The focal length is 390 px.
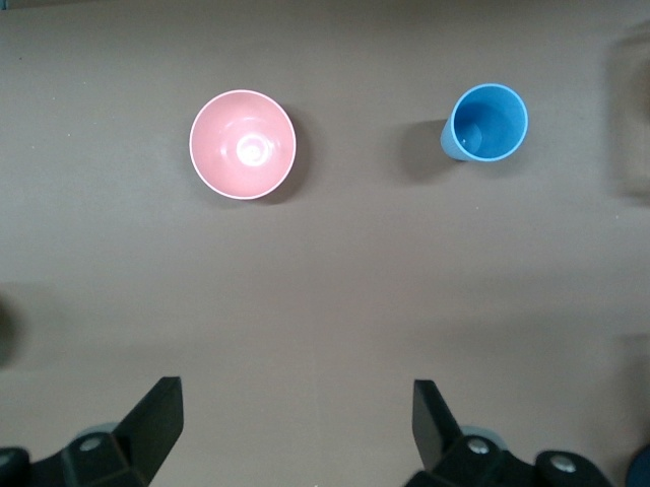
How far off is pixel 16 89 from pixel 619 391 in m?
0.953

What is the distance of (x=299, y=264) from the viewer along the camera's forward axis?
0.556 m

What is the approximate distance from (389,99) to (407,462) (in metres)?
0.519

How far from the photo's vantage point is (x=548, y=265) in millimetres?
536

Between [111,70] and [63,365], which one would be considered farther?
[63,365]

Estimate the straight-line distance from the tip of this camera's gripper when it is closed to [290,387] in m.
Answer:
0.437

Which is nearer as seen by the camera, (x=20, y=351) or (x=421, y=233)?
(x=421, y=233)

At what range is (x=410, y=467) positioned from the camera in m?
0.574

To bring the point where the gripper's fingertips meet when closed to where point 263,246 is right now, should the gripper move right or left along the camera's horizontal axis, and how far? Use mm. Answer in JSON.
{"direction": "left", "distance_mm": 80}

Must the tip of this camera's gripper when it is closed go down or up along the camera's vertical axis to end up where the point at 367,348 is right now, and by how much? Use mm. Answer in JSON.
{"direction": "down", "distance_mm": 88}

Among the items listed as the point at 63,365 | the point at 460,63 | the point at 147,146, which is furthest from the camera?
the point at 63,365

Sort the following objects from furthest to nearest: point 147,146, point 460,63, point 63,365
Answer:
point 63,365
point 147,146
point 460,63

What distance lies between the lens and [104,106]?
551mm

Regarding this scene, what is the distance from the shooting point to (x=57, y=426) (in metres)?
0.600

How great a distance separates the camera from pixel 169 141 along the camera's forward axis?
0.550 meters

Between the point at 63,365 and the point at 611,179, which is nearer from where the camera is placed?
the point at 611,179

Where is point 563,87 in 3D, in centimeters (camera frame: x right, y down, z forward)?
(31.1, -20.8, 51.4)

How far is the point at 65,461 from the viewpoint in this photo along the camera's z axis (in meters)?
0.100

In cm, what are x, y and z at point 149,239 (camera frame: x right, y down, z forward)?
(-25.6, -0.7, 56.5)

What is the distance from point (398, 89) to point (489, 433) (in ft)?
1.646

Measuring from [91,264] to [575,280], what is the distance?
68.8 cm

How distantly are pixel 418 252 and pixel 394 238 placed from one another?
1.51 inches

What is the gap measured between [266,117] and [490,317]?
409 millimetres

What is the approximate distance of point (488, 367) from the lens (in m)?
0.554

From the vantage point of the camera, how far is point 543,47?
1.678 ft

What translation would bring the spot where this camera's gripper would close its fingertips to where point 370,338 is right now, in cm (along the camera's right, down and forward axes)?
(7.1, 7.3, 39.6)

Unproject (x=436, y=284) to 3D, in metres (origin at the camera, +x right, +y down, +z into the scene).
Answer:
(0.151, 0.055, 0.547)
